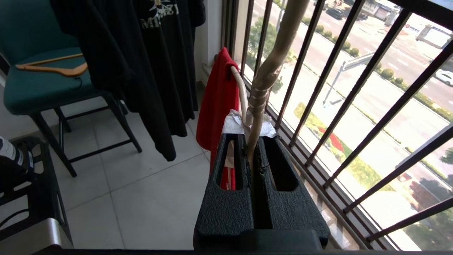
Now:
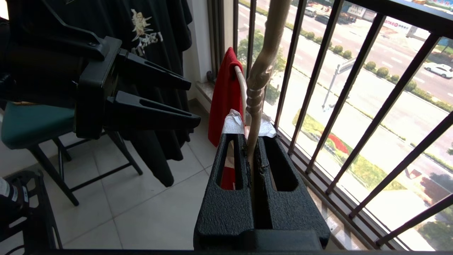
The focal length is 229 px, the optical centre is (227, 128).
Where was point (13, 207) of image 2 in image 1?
[19, 171]
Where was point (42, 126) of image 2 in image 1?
[45, 94]
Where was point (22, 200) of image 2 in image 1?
[28, 165]
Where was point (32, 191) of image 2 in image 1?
[38, 157]
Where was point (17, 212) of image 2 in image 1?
[21, 176]
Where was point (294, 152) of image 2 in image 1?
[296, 144]
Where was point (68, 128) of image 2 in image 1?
[71, 99]
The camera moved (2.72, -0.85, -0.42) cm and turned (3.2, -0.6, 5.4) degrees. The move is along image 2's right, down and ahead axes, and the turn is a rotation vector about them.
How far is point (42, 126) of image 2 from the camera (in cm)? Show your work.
Same point in image 1: (45, 94)
Lens distortion: small
Without the rotation = (45, 94) rotated by (-3.2, 0.6, -5.4) degrees = (48, 124)
Parallax in x = 48 - 42 = 6 px, too small to triangulate
Depth ≈ 87.0 cm
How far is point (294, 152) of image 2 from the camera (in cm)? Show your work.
Same point in image 1: (296, 144)
Lens distortion: small
Without the rotation = (296, 144) rotated by (-3.2, 0.6, -5.4) degrees = (301, 150)
Parallax in x = 301 - 294 = 7 px, too small to triangulate
Depth ≈ 113.3 cm
